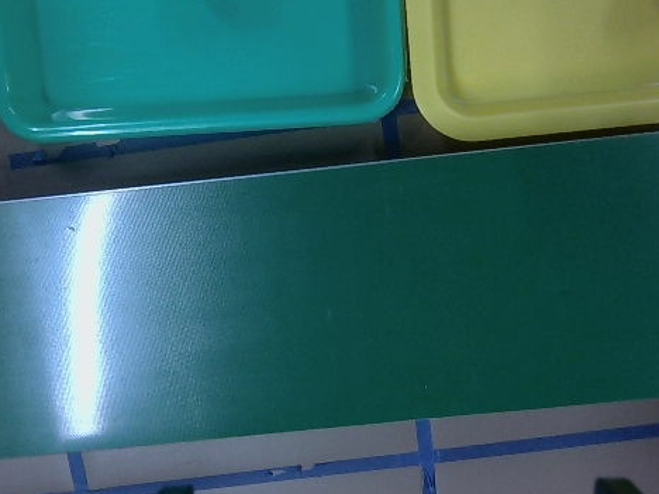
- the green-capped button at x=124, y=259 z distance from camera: no green-capped button in this image
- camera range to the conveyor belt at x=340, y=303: 369 mm
